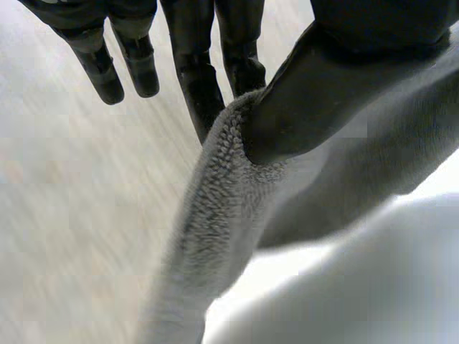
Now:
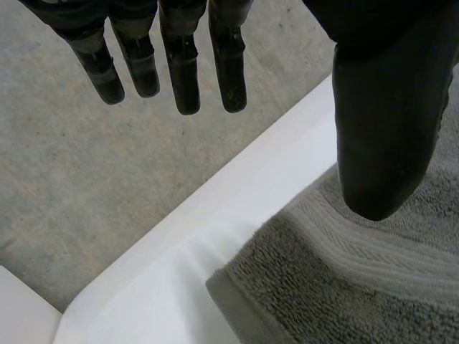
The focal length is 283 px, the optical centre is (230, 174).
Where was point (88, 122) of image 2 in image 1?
[71, 280]
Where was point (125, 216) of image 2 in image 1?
out of view
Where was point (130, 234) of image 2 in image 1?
out of view
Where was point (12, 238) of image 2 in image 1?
out of view
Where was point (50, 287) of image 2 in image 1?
out of view
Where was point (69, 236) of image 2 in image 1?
out of view
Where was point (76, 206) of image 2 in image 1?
out of view
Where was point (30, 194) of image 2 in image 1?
out of view
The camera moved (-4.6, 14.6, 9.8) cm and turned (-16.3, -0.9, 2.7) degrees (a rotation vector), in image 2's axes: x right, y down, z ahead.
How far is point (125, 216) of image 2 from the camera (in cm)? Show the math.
In image 1: out of view, so can't triangulate
Depth ~ 50.9 cm
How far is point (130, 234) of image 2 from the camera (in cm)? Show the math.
In image 1: out of view, so can't triangulate
Depth ~ 51.5 cm
